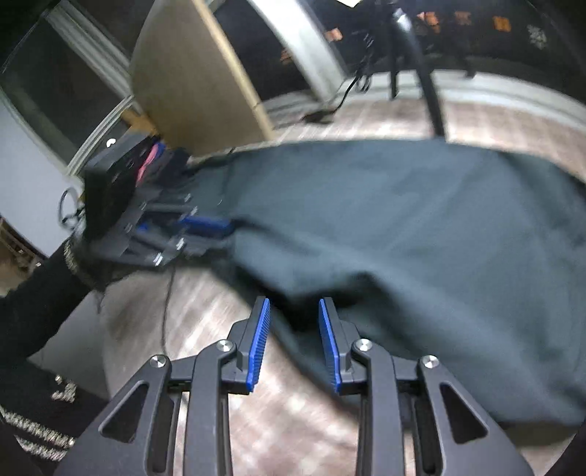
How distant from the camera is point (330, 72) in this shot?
0.33 metres

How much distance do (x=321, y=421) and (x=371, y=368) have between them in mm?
108

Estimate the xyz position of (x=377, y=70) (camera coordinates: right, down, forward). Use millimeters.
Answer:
(149, -309, 286)

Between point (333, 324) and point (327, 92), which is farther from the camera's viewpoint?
point (327, 92)

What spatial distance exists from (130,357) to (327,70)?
61.5cm

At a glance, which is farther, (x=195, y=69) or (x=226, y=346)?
(x=195, y=69)

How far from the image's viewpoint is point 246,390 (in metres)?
0.06

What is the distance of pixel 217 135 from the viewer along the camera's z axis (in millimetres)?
504

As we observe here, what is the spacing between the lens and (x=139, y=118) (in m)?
0.61

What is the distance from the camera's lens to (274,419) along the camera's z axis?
0.466ft

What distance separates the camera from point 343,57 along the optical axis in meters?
0.30

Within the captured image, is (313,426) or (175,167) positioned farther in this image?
(175,167)

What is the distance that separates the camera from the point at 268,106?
19.36 inches

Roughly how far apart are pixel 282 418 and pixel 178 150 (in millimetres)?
600

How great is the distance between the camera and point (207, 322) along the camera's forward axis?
0.23 metres

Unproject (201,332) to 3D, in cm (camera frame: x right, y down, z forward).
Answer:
(-10.1, 9.7, 22.3)

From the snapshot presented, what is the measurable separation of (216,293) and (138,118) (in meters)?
0.83

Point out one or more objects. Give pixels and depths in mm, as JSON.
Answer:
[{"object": "wooden panel", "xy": [194, 81], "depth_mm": 382}]
